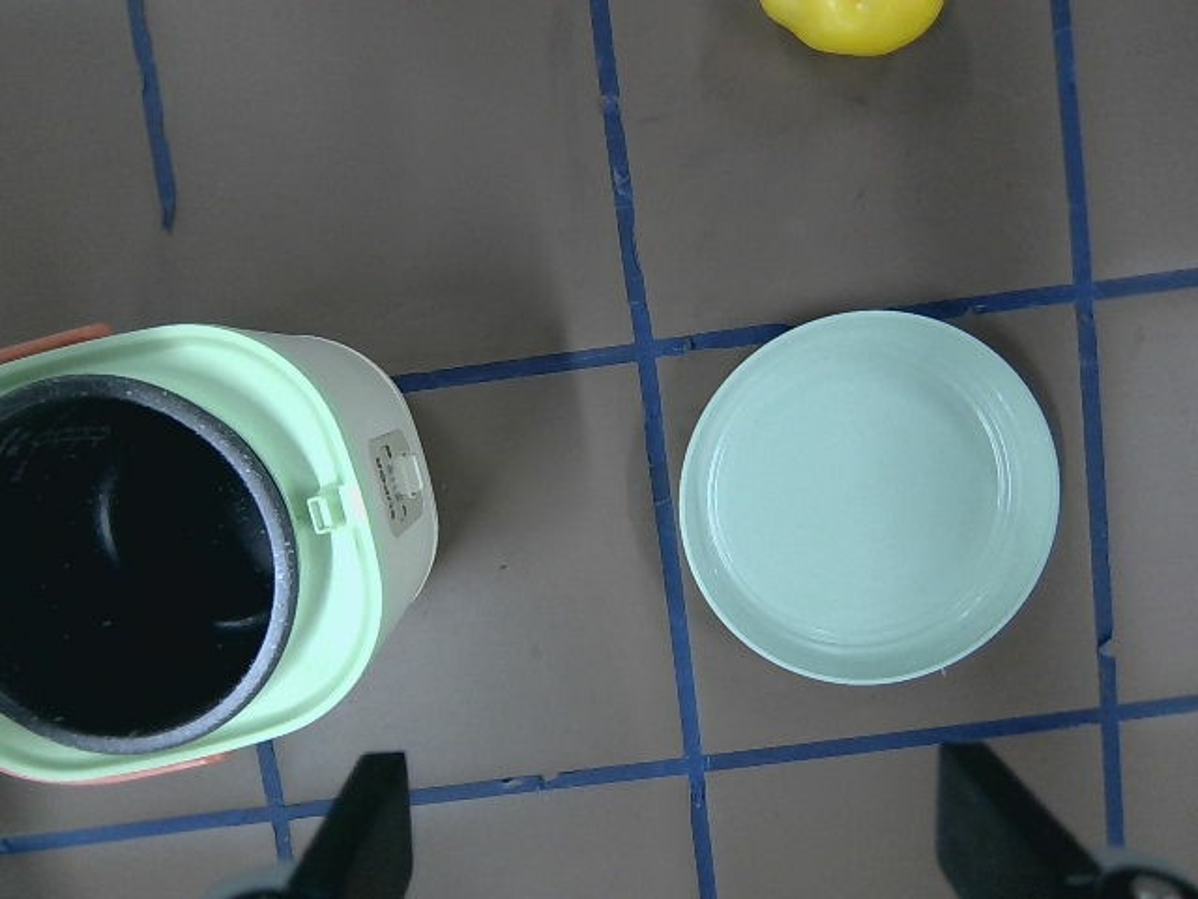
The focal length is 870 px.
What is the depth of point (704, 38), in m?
0.453
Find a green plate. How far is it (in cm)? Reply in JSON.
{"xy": [871, 482], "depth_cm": 47.4}
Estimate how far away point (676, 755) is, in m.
0.501
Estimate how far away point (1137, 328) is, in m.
0.468
